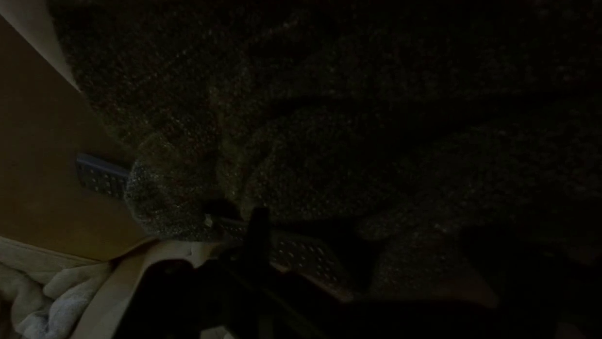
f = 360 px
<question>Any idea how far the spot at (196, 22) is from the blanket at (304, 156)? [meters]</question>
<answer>Approx. 0.083 meters.</answer>
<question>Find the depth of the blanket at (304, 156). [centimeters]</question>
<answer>Approx. 18.2 centimeters.</answer>
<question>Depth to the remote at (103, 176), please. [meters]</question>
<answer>Approx. 0.391 meters.</answer>
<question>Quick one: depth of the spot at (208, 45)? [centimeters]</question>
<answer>Approx. 17.7 centimeters.</answer>
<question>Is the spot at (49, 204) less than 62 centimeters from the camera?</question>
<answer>Yes.</answer>
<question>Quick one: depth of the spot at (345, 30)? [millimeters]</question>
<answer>Approx. 152 millimeters.</answer>
